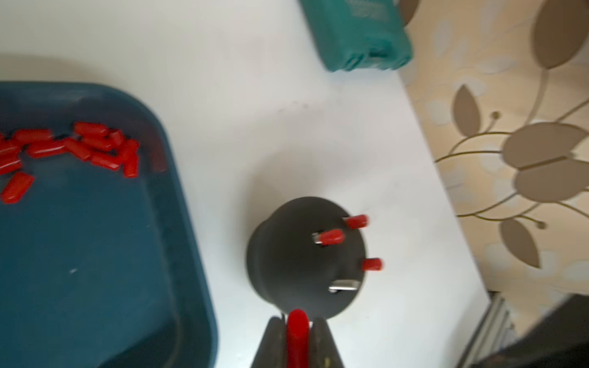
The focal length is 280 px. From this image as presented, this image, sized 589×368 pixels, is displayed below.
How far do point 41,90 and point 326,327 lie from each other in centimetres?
25.1

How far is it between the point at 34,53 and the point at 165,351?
11.13 inches

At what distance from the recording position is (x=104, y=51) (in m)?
0.287

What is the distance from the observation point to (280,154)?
0.385 meters

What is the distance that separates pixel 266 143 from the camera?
37.5 centimetres

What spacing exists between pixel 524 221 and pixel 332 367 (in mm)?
706

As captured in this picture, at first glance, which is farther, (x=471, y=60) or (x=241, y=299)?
(x=471, y=60)

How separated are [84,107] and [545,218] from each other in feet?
2.535

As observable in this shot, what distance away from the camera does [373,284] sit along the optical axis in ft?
1.393

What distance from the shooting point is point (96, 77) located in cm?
27.7

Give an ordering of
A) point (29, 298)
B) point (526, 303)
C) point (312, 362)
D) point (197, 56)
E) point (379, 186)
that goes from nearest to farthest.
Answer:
point (312, 362)
point (29, 298)
point (197, 56)
point (379, 186)
point (526, 303)

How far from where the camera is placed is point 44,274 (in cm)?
22.4

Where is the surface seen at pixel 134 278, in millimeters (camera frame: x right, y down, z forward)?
(-146, 81, 257)

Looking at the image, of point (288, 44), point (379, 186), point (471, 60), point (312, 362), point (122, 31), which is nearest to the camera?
point (312, 362)

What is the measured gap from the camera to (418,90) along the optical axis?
26.60 inches

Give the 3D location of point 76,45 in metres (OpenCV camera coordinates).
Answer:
(-0.218, -0.130, 0.274)

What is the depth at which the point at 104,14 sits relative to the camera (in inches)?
11.65

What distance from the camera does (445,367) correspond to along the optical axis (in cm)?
47.3

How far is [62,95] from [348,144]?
374 millimetres

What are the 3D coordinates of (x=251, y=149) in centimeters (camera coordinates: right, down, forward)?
(-5.6, -4.3, 35.9)

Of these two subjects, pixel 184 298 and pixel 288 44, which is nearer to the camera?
pixel 184 298

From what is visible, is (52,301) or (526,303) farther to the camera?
(526,303)

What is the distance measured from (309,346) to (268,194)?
0.917 ft
